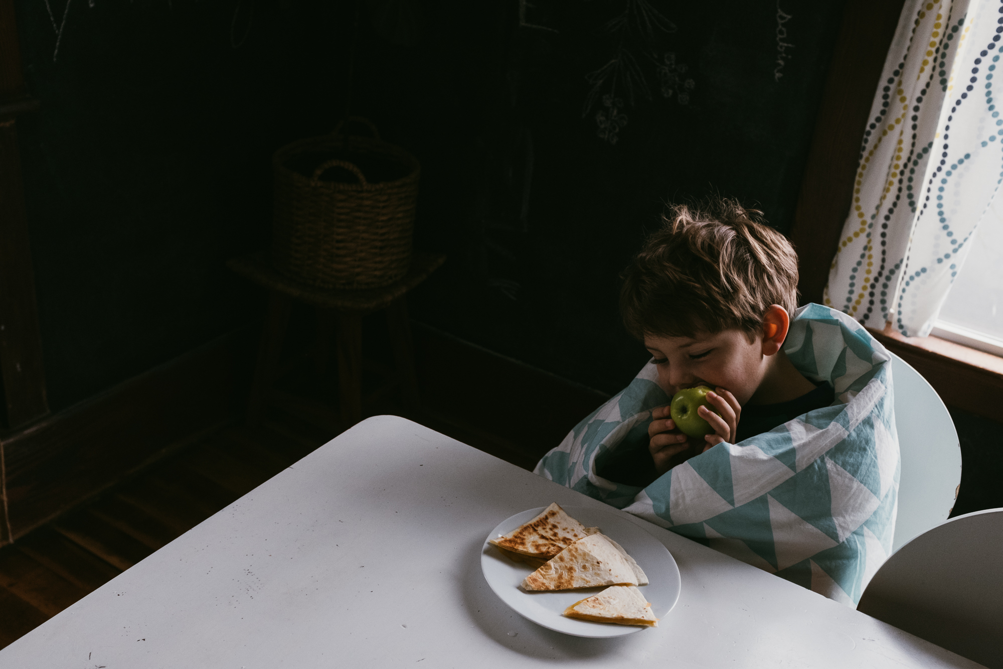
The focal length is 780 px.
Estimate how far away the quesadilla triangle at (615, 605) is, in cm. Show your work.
Opposite edges: (562, 613), (657, 619)
True size ~ 9.8 cm
Apparent size = sqrt((657 - 562)**2 + (619 - 613)**2) = 95 px
Distance = focal length * true size / apparent size = 780 * 9.8 / 95 = 80.5 cm
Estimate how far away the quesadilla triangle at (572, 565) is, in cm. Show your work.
Opposite edges: (521, 583), (636, 576)
True size ~ 12.7 cm
Apparent size = sqrt((636 - 521)**2 + (583 - 576)**2) = 115 px
Distance = focal length * true size / apparent size = 780 * 12.7 / 115 = 86.1 cm
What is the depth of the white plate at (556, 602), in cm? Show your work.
Opposite edges: (482, 571), (679, 571)
True size ~ 21.8 cm
Apparent size = 679 - 482 = 197 px
Distance = focal length * true size / apparent size = 780 * 21.8 / 197 = 86.3 cm
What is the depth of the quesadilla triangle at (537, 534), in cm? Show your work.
Opposite edges: (490, 542), (597, 531)
True size ~ 12.7 cm
Apparent size = sqrt((597 - 490)**2 + (542 - 531)**2) = 108 px
Distance = focal length * true size / apparent size = 780 * 12.7 / 108 = 91.7 cm
